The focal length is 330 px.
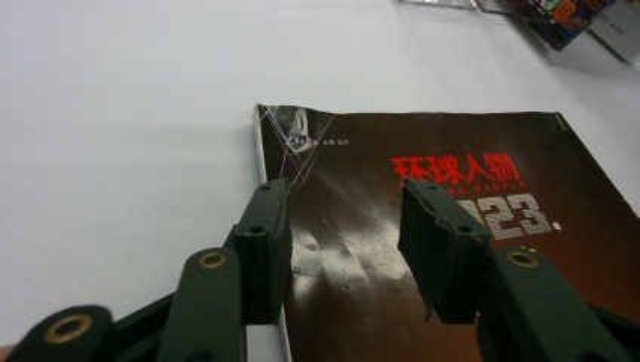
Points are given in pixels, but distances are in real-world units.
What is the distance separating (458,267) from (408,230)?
0.025m

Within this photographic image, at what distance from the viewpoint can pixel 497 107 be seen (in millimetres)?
222

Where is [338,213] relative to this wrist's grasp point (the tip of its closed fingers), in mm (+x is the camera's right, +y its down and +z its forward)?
(-1, 7, 32)

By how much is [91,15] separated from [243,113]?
0.105 m

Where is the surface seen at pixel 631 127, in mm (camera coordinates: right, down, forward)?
(237, -41, 247)

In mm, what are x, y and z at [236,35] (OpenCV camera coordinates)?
(-51, -90, 200)

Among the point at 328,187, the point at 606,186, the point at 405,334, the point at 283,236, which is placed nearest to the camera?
the point at 283,236

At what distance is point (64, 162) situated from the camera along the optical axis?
13.5cm

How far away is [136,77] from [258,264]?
14.2cm

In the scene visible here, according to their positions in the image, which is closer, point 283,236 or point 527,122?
point 283,236

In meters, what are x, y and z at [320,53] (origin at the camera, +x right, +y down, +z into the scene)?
(0.001, -0.082, 0.209)

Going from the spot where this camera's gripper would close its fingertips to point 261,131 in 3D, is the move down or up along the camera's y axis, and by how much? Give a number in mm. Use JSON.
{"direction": "up", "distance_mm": 30}

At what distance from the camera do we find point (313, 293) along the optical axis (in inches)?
4.94

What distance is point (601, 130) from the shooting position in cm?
23.6

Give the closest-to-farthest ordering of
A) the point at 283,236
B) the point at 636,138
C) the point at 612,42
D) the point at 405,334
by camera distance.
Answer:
the point at 283,236 → the point at 405,334 → the point at 636,138 → the point at 612,42

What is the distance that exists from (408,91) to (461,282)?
161 mm

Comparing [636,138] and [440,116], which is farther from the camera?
[636,138]

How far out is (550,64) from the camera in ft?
0.888

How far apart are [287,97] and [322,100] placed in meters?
0.020

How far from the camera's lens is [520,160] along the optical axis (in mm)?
190

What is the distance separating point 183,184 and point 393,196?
0.096 metres

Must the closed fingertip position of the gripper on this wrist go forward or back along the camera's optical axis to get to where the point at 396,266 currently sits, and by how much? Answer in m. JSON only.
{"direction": "forward", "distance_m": 0.026}

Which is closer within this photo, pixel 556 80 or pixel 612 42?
pixel 556 80

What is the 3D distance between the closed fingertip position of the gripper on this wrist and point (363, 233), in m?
0.035

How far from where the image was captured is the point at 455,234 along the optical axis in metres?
0.071

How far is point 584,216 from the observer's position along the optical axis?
17.9 centimetres

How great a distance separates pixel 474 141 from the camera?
190 mm
